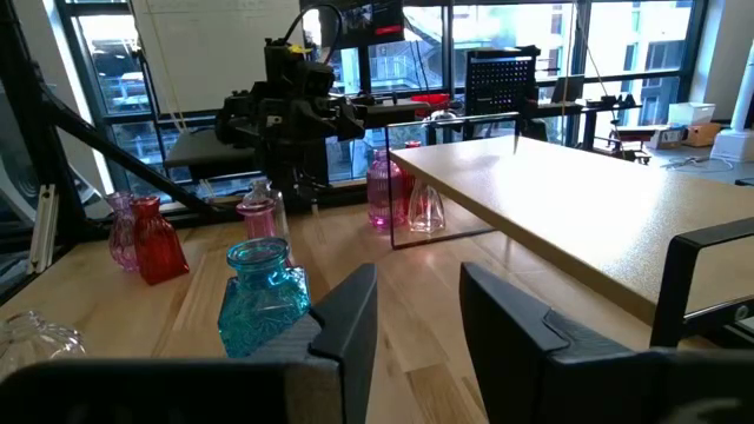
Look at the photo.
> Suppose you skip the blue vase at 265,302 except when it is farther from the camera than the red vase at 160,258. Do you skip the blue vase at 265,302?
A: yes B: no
A: yes
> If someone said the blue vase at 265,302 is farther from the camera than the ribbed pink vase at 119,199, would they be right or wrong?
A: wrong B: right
A: wrong
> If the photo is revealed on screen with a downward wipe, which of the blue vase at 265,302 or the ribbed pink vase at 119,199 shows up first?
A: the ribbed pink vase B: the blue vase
A: the ribbed pink vase
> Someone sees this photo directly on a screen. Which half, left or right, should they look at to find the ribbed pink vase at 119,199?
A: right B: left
B: left
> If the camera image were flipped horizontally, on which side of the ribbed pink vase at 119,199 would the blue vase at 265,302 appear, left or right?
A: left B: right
A: left
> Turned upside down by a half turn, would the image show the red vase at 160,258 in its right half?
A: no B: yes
B: yes
